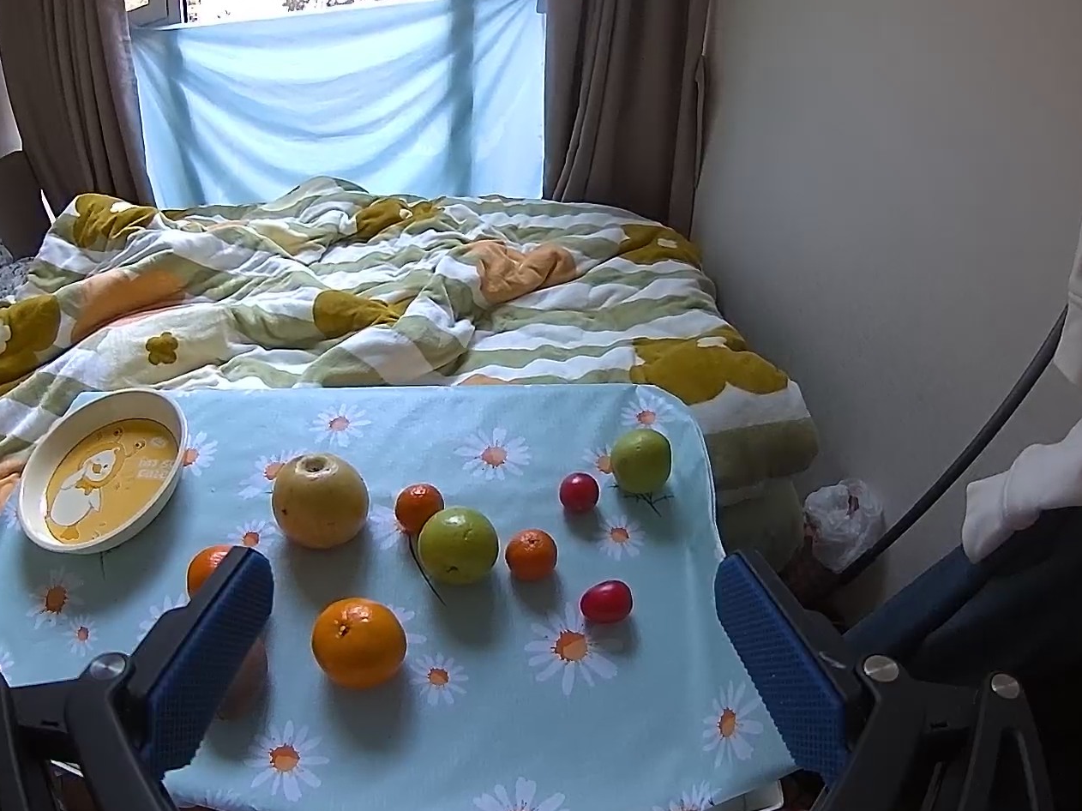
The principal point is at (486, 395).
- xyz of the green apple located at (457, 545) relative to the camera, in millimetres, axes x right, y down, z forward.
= (-21, 91, 334)
